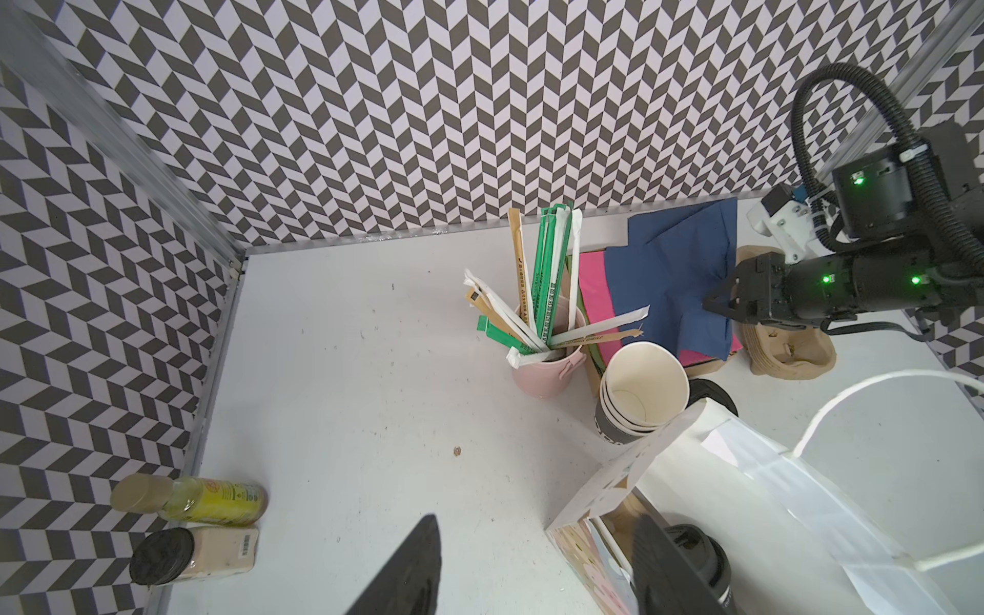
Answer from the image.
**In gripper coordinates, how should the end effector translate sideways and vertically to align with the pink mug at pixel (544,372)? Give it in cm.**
right: 3.2; down: 15.4

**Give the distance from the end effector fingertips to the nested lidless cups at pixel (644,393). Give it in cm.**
36.4

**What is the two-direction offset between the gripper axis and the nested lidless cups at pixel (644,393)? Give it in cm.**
right: 15.3; down: 16.8

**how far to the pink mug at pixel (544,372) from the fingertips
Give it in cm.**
34.2

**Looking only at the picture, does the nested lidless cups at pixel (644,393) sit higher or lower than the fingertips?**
higher

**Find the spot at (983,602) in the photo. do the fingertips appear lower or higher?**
higher

